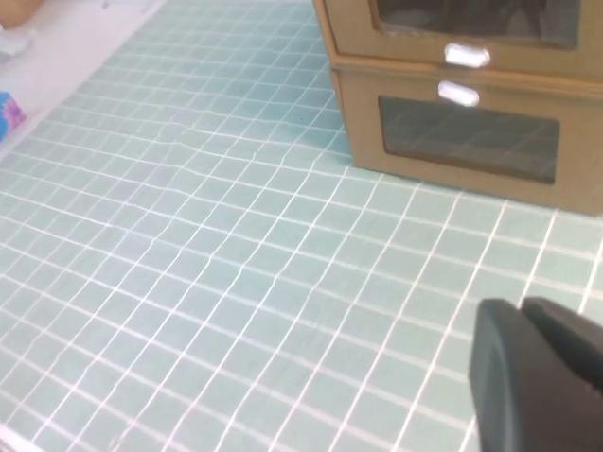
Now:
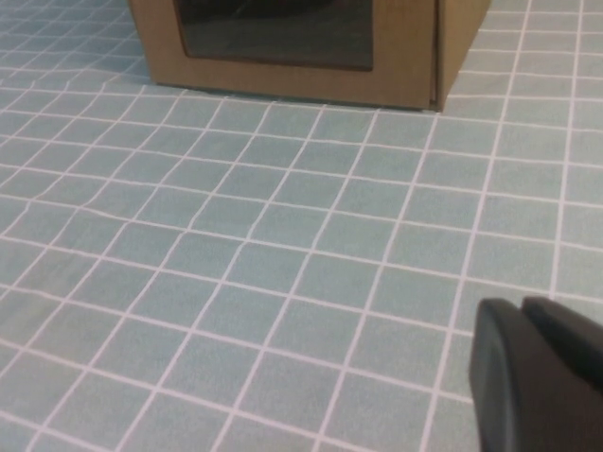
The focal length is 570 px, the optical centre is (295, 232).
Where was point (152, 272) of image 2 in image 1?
[377, 353]
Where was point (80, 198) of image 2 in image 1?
[312, 276]
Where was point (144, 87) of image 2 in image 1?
[347, 168]
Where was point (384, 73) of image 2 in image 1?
[564, 188]
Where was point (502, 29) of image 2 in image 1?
out of view
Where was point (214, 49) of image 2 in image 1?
[411, 151]
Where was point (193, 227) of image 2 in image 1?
[404, 314]
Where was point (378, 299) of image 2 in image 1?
hidden
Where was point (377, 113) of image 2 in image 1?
[555, 215]
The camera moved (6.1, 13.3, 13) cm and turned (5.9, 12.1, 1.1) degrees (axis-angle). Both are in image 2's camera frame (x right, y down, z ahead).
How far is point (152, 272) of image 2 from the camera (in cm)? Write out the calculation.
In image 1: (377, 353)
Lens distortion: small
Corrected for the turn = (377, 353) rotated by (-5.9, -12.1, -1.1) degrees = (259, 414)
Shift in y = 414 - 272 = 142 px
Pixels from centre = 414 - 232 = 182 px
Depth = (focal length · move down - pixels from centre · move ahead) / shift = (570 · 13.3 - 182 · 13) / 142 = (7581 - 2366) / 142 = 5215 / 142 = 36.7 cm
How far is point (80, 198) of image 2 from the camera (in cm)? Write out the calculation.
In image 1: (312, 276)
Lens distortion: small
Corrected for the turn = (312, 276) rotated by (-5.9, -12.1, -1.1) degrees = (191, 338)
Shift in y = 338 - 198 = 140 px
Pixels from centre = 338 - 232 = 106 px
Depth = (focal length · move down - pixels from centre · move ahead) / shift = (570 · 13.3 - 106 · 13) / 140 = (7581 - 1378) / 140 = 6203 / 140 = 44.3 cm
